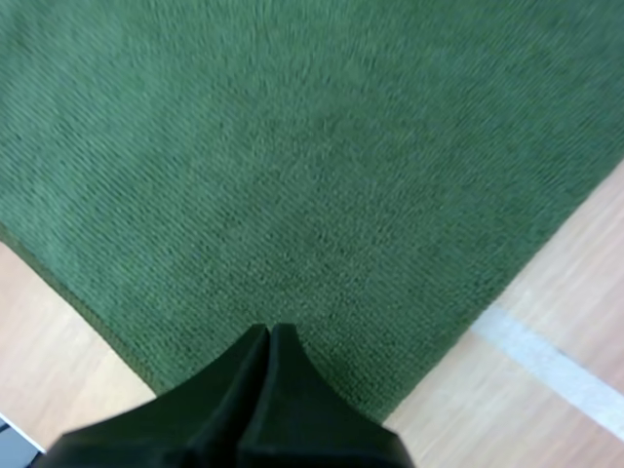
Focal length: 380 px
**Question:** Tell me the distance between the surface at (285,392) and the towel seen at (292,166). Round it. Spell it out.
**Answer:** three inches

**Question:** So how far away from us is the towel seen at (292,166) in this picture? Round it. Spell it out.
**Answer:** five inches

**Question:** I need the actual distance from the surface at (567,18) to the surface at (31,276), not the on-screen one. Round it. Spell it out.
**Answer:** eight inches

